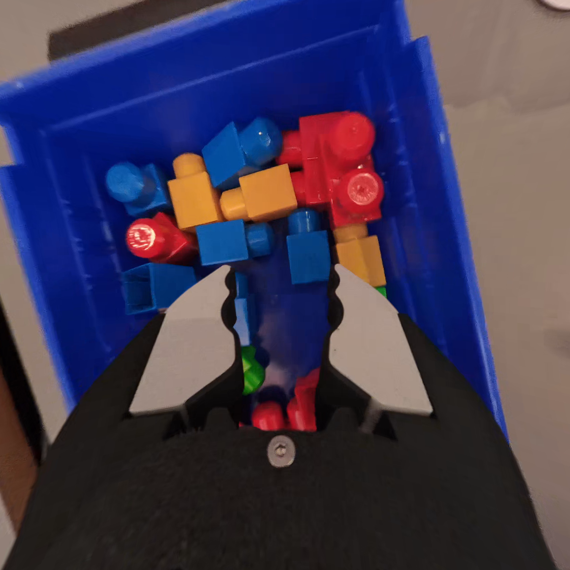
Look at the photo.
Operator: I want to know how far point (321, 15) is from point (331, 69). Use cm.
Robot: 3.2 cm
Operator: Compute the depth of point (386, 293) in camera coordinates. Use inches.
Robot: 7.5 in
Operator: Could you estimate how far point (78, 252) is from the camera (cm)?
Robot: 14.6 cm
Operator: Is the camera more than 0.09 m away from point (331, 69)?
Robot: yep
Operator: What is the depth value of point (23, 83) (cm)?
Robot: 11.5 cm
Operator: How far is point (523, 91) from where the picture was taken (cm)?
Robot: 19.4 cm
